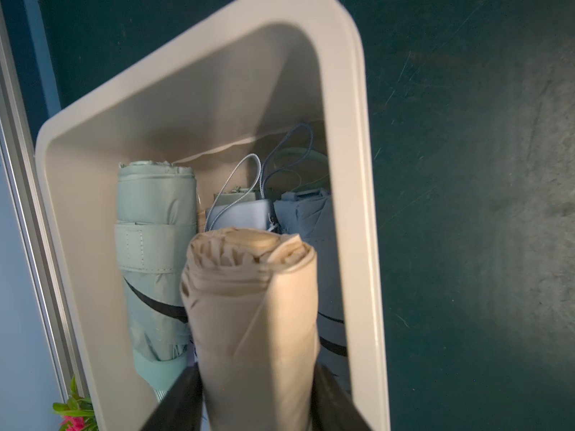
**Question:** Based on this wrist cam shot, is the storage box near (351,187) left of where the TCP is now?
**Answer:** No.

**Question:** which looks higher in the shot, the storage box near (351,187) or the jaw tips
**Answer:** In the shot, the storage box near (351,187) appears higher than the jaw tips.

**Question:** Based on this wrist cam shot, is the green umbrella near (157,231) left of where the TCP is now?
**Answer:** Yes.

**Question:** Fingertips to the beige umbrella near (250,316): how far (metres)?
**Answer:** Around 0.037 metres to the beige umbrella near (250,316).

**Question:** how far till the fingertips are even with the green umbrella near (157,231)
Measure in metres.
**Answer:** The green umbrella near (157,231): 0.077 metres.

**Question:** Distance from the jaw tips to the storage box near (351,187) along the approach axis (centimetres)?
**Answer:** Still 2.2 centimetres.

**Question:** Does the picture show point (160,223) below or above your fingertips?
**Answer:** Point (160,223) appears above the fingertips in the picture.

